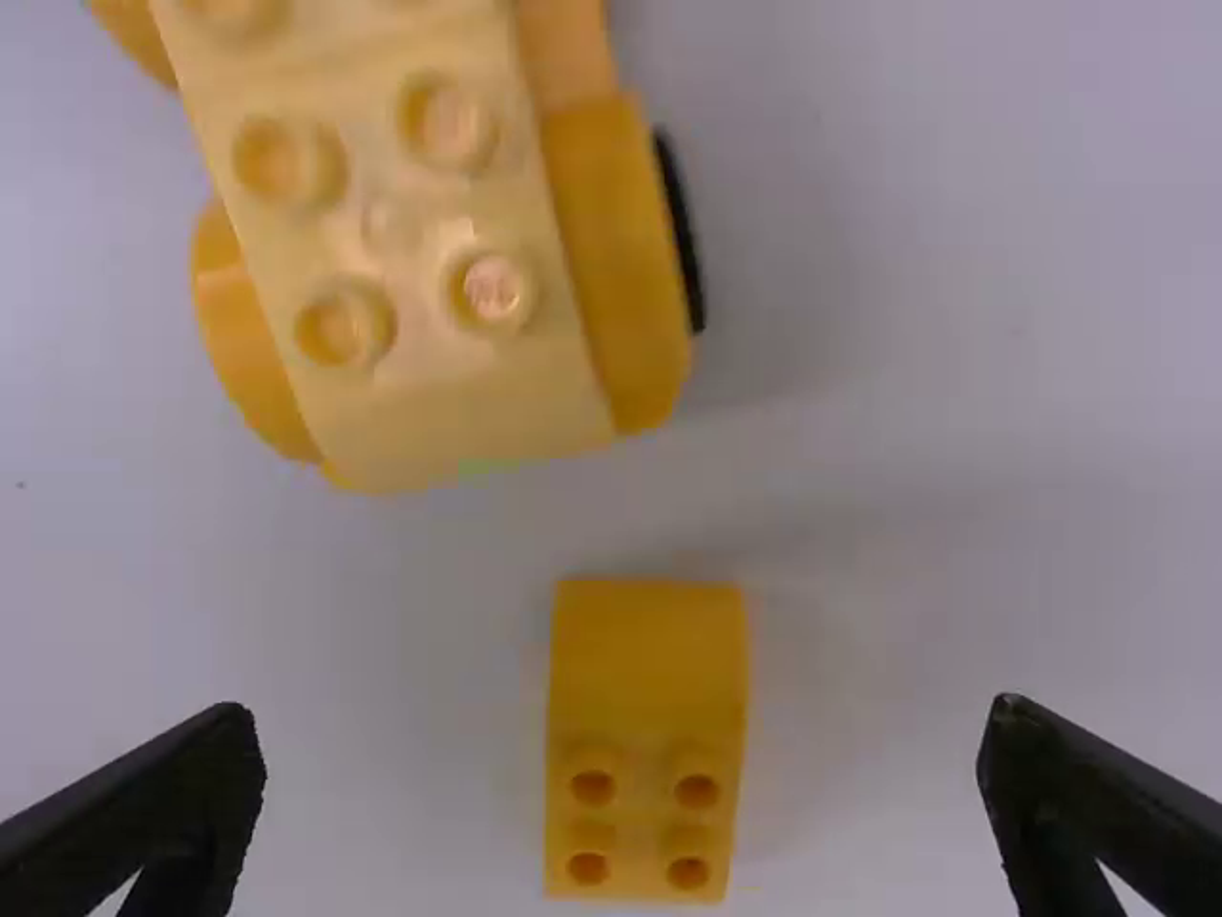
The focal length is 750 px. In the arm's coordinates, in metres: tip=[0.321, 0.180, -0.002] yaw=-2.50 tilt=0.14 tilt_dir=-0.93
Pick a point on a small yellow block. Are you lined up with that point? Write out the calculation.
Small yellow block: pixel (650, 736)
Where the gripper would land: (618, 674)
Offset right in the picture ≈ 0.004 m
Offset up in the picture ≈ -0.009 m
Picture right, in the arm's axes = (cos(yaw), sin(yaw)) = (cos(-2.50), sin(-2.50)) = (-0.801, -0.598)
Picture up, in the arm's axes = (-sin(yaw), cos(yaw)) = (0.598, -0.801)
Move = offset right × picture right + offset up × picture up = 0.004 × (-0.801, -0.598) + (-0.009) × (0.598, -0.801) = (-0.009, 0.005) m
New position = tip + move = (0.321, 0.180) + (-0.009, 0.005) = (0.312, 0.185) m
Length of the move = √((-0.009)² + 0.005²) = 0.010 m
Lined up (within 0.02 m)? 0.010 < 0.02, so yes
